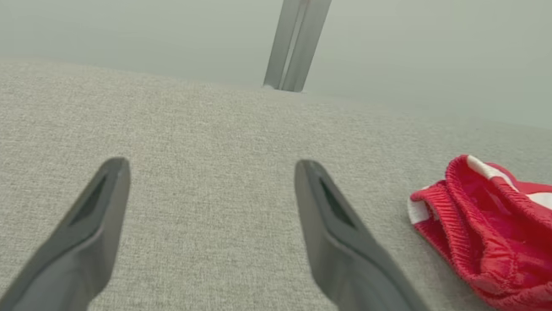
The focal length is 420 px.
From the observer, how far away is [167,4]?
2.228ft

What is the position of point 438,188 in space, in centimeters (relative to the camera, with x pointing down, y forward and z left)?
(2.1, 29.2, -10.4)

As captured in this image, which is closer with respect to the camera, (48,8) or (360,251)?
(360,251)

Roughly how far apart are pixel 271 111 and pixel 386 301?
35.2 cm

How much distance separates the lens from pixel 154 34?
2.305 ft

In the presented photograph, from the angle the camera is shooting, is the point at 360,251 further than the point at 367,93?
No

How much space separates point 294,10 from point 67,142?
0.533 meters

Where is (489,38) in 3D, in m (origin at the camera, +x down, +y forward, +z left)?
(-0.212, 0.814, -0.380)

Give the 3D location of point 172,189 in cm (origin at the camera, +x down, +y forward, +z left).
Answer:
(2.3, 27.6, 7.0)

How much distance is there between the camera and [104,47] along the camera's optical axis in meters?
0.697

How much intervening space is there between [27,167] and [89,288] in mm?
225

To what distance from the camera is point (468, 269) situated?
249 mm

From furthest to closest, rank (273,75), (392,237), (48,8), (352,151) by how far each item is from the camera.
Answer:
(273,75)
(48,8)
(352,151)
(392,237)

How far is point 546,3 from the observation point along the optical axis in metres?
0.795

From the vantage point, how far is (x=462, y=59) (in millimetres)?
828

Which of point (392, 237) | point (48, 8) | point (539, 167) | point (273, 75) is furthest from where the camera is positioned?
point (273, 75)

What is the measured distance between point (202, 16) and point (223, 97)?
1.121ft

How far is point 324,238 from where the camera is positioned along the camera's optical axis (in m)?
0.088

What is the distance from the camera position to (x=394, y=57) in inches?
31.64

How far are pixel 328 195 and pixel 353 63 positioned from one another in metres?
0.730

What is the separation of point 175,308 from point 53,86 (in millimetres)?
266

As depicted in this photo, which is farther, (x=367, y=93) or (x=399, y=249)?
(x=367, y=93)

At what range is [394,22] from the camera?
764mm
